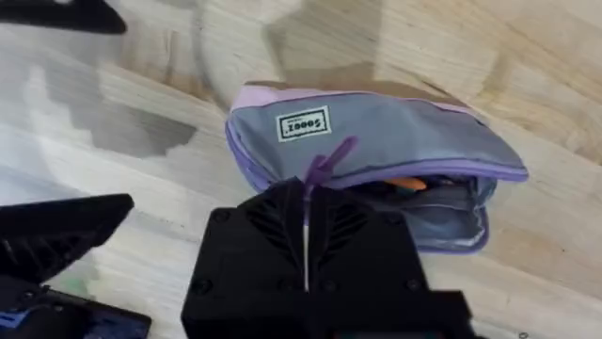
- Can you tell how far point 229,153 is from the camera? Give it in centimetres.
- Approx. 32.0 centimetres
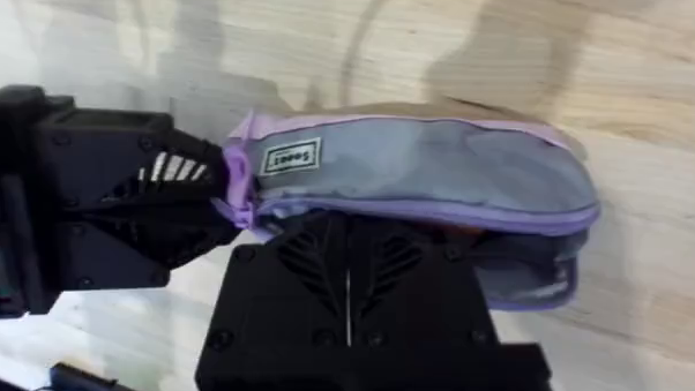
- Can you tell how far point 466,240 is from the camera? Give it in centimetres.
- Approx. 23.6 centimetres
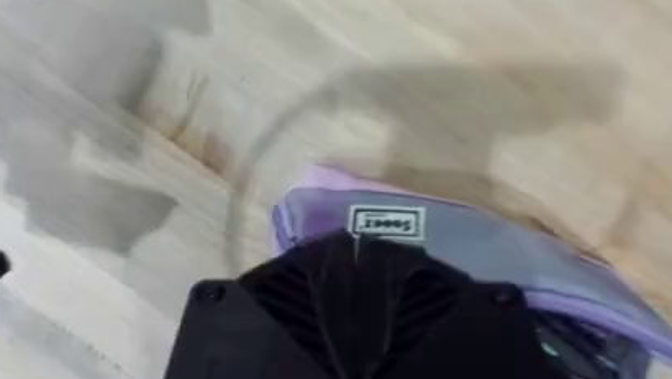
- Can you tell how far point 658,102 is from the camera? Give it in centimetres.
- Approx. 34.4 centimetres
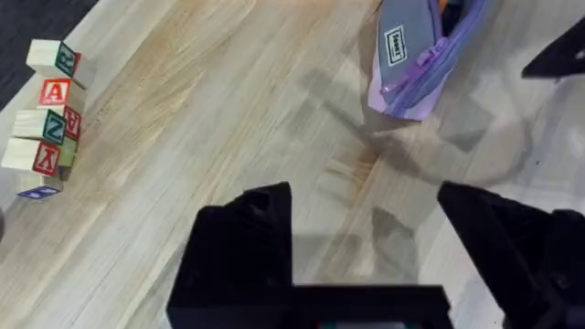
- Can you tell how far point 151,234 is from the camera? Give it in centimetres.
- Approx. 35.1 centimetres
